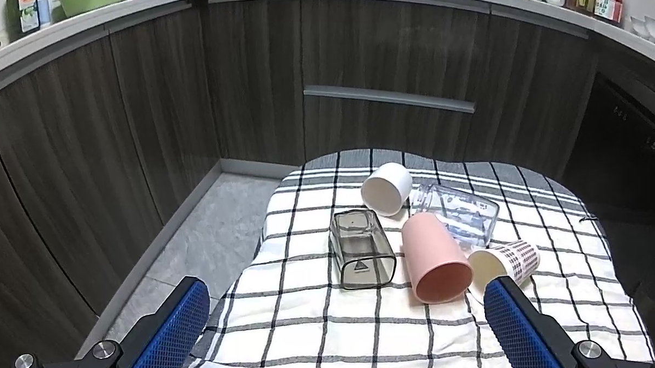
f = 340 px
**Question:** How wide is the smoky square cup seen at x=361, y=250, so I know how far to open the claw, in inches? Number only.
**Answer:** 2.9

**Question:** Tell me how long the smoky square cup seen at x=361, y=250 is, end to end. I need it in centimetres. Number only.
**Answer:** 10.8

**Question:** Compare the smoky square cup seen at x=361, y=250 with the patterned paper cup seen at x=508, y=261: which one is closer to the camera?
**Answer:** patterned paper cup

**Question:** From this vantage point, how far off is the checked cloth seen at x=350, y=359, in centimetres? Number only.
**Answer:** 32.5

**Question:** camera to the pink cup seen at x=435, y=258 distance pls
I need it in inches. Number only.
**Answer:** 14.4

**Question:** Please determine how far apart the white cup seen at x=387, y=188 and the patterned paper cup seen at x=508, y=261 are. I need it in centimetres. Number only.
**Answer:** 20.9

